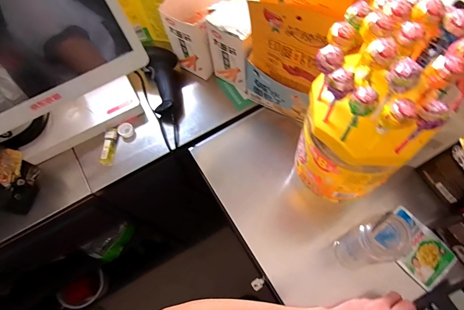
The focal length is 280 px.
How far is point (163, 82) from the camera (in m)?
0.552
